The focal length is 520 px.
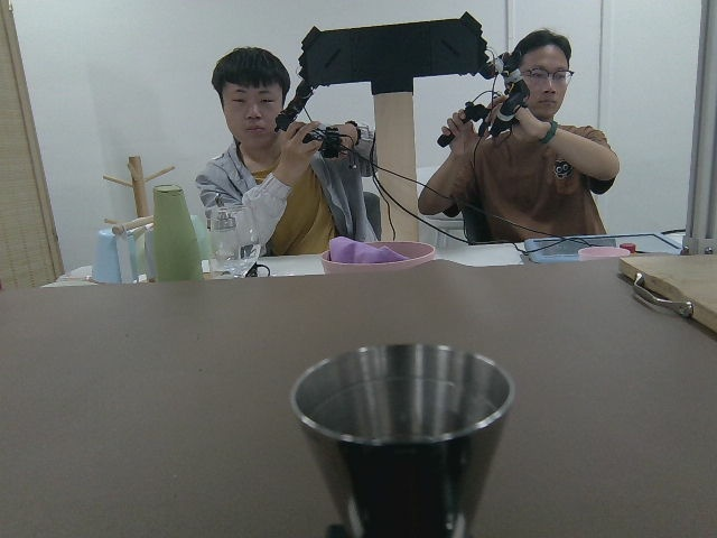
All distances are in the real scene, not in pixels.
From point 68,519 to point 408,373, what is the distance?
0.218m

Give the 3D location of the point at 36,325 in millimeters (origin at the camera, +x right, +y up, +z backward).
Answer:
(-362, -60, -583)

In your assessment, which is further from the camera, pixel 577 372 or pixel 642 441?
pixel 577 372

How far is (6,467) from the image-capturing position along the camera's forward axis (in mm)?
303

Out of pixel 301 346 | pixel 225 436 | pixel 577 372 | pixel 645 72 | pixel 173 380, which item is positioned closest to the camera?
pixel 225 436

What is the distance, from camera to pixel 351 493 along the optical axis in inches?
3.98

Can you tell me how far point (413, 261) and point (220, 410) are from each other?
496mm

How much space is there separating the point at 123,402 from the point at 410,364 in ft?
1.021

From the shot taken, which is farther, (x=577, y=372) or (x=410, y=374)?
(x=577, y=372)

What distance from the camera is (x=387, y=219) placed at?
4.224 ft

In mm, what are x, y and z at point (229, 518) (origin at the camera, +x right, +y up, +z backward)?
(-62, -117, -247)

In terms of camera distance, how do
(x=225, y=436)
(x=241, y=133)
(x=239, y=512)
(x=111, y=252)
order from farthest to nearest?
(x=241, y=133)
(x=111, y=252)
(x=225, y=436)
(x=239, y=512)

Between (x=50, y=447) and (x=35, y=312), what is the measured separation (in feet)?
1.249

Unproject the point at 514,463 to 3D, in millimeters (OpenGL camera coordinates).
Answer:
(82, -101, -273)

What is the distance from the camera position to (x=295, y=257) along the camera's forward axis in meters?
1.399

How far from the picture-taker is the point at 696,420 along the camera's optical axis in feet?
0.985

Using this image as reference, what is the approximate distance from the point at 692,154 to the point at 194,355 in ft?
2.042

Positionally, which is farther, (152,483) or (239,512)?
(152,483)

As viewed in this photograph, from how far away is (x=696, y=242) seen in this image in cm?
64.2

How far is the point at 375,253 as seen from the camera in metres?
0.854

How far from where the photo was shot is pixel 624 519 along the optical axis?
22.8 centimetres

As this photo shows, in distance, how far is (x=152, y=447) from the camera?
0.315m

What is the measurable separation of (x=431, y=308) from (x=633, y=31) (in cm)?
244.8
